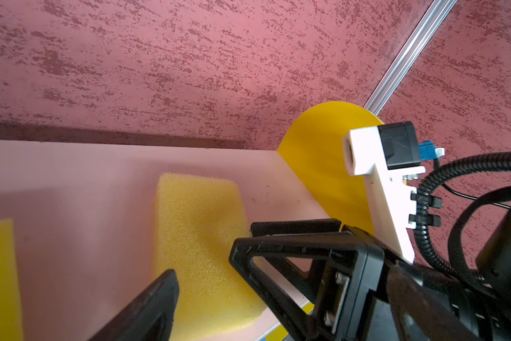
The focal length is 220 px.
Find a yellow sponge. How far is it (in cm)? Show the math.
Position in the image: (233, 306)
Edge pixels: (186, 175), (218, 333)
Span in pixels = √((218 − 186)² + (333 − 175)²) = 161 px
Physical span ≈ 11.9 cm
Depth = focal length × physical span ÷ span in pixels = 220 × 11.9 ÷ 161 = 16.3 cm
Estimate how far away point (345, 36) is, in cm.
43.1
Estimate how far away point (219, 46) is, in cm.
30.9
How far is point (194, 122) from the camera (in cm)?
36.2
